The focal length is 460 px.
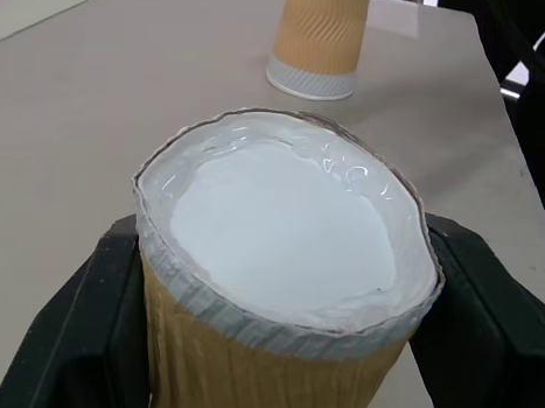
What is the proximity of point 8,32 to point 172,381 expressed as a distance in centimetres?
37.9

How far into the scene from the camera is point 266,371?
0.207 feet

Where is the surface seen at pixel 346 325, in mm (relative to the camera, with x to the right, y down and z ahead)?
(10, 16, 63)

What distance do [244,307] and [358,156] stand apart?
0.041 m

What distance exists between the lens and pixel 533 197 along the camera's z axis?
273mm

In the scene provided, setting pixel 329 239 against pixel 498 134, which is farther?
pixel 498 134

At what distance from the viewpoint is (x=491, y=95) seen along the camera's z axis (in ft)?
1.278

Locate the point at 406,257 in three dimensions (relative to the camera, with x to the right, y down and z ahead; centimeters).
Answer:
(2.1, 0.9, 7.6)

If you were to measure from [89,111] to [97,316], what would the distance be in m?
0.243

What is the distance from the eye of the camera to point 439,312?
75 millimetres

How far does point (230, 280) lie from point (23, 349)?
0.029 meters

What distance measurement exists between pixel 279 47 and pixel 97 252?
29.1cm

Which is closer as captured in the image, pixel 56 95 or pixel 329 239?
pixel 329 239

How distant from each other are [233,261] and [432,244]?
35mm

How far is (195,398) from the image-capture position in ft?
0.228

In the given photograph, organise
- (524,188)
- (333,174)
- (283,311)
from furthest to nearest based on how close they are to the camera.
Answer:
(524,188) → (333,174) → (283,311)

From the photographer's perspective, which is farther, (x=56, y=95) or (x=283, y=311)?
(x=56, y=95)

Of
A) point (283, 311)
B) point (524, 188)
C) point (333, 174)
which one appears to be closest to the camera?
point (283, 311)

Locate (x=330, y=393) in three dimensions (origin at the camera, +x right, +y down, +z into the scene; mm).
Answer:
(8, 27, 68)

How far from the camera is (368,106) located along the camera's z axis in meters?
0.338

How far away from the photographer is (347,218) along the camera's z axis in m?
0.082

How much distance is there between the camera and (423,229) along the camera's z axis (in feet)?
0.259

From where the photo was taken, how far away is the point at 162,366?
0.070 metres
